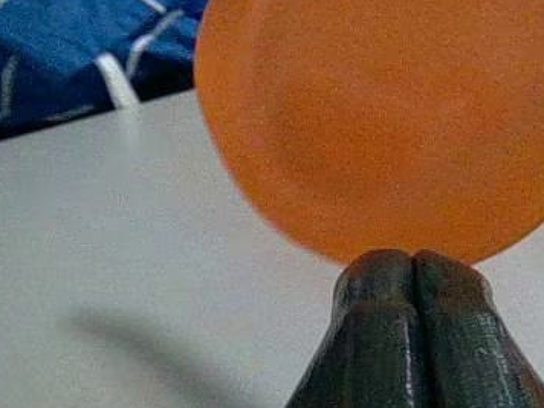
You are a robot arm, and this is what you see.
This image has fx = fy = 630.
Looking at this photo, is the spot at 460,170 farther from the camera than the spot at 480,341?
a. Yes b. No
a
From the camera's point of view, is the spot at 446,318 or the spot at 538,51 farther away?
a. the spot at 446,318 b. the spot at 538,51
b
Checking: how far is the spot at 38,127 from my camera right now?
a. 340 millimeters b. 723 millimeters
b
